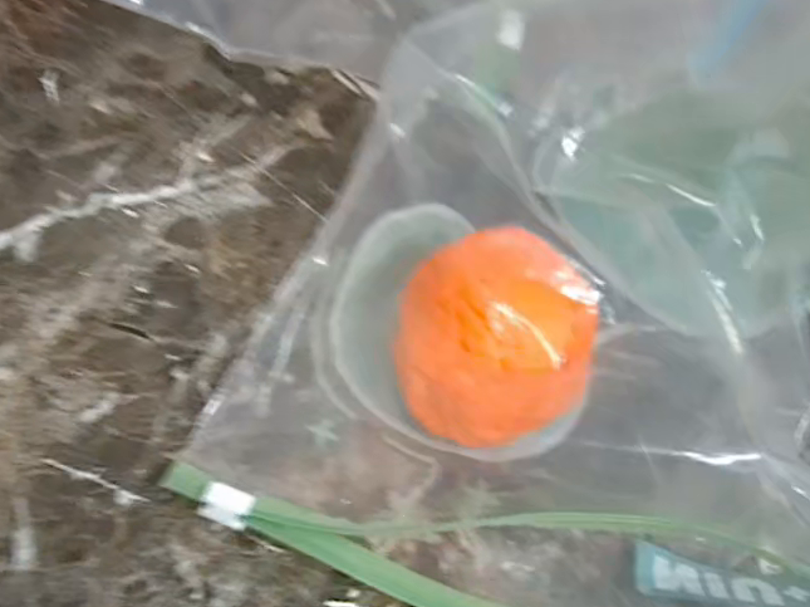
Q: Set the gripper width for the bright orange at pixel 500,300: how wide is it? Reply in plain English.
A: The bright orange at pixel 500,300: about 6.5 centimetres.
Q: How far back from the lens is the bright orange at pixel 500,300? Reply in plain English.
A: It's roughly 27.7 centimetres from the lens.
Q: Please tell me the depth of the green zip strip at pixel 333,542 as seen from the camera. Reply in plain English.
A: Close to 28.7 centimetres.
